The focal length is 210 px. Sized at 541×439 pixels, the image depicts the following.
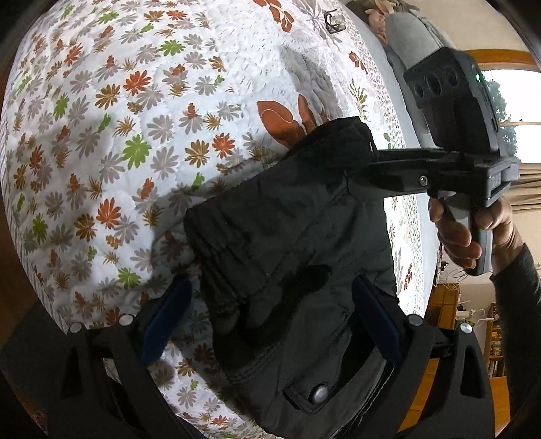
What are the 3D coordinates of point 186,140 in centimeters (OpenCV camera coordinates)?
(-4.3, -4.0, 9.3)

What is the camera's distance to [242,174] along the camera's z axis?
118mm

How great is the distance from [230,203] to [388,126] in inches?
19.94

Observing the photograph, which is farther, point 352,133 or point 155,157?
point 352,133

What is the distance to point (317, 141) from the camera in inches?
4.71

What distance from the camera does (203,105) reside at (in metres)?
0.097

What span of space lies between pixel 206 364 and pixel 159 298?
5.8 centimetres

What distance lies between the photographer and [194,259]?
101 mm

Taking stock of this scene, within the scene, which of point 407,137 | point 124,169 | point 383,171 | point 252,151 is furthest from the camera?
point 407,137

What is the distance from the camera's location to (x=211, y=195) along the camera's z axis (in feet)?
0.345

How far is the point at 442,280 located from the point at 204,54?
2.772 metres

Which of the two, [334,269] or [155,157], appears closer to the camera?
[155,157]

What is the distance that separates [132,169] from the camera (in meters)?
0.077

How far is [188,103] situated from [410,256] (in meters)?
0.656

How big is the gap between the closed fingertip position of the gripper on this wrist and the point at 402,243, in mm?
487

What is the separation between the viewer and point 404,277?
19.30 inches

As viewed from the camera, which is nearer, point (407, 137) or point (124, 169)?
point (124, 169)

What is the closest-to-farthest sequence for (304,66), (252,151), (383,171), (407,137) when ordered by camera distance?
1. (383,171)
2. (252,151)
3. (304,66)
4. (407,137)

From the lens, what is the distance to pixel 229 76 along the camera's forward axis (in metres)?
0.106

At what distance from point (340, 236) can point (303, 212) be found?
3.8 cm

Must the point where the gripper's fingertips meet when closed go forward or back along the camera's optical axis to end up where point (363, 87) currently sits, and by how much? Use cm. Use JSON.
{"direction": "forward", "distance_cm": 18.8}

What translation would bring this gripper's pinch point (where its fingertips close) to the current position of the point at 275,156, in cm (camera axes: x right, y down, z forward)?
(0.2, -7.8, 0.4)

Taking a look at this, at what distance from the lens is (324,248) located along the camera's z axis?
0.115 meters

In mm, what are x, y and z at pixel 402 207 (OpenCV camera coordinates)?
(347, -35, 477)

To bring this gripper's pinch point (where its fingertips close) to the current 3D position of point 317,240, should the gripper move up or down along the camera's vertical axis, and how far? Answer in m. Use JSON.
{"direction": "up", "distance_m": 0.024}

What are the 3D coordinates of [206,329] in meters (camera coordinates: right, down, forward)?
(-0.038, 0.062, 0.103)
